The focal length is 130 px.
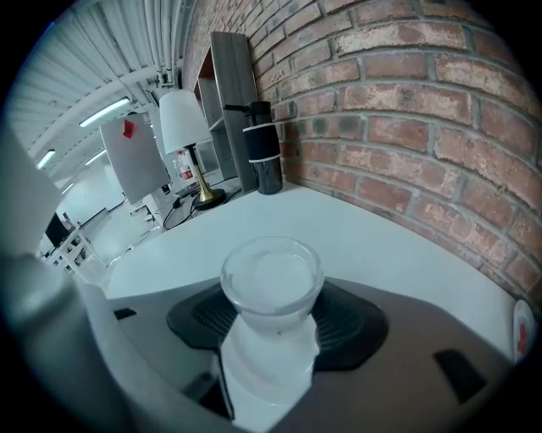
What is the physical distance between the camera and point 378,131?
16.5cm

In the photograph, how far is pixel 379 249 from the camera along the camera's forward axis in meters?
0.17

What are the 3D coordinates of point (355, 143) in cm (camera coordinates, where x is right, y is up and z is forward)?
(16.3, 14.4, 21.1)

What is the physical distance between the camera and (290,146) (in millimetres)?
363

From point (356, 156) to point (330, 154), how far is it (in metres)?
0.06

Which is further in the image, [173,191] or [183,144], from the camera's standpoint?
[173,191]

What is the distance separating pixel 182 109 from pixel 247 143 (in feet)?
0.71

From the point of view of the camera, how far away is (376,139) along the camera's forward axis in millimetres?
175

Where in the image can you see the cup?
[272, 282]

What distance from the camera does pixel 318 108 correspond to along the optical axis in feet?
0.77

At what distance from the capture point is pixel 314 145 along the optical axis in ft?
0.97

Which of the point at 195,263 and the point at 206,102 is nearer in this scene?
the point at 195,263

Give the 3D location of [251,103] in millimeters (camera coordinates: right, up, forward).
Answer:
(-54, 269, 249)

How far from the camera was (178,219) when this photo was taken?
385 mm

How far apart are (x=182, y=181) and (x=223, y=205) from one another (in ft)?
2.48

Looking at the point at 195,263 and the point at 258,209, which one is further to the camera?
the point at 258,209

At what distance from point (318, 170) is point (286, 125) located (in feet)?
0.55

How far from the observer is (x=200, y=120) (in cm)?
29.3
